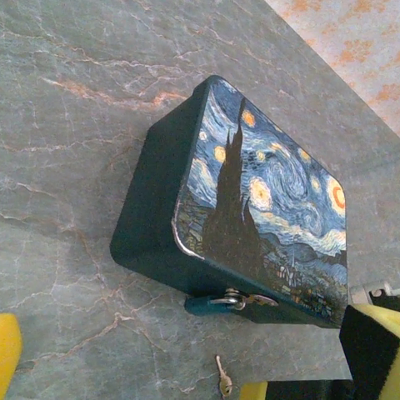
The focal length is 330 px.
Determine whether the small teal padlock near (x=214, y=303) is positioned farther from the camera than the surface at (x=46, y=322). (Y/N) Y.
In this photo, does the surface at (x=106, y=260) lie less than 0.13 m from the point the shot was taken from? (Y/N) N.
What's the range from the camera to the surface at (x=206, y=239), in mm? 176 mm.
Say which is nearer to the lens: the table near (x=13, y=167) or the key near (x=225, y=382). The table.
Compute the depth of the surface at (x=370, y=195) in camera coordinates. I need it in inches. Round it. 22 in.
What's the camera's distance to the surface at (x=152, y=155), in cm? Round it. 23 cm.
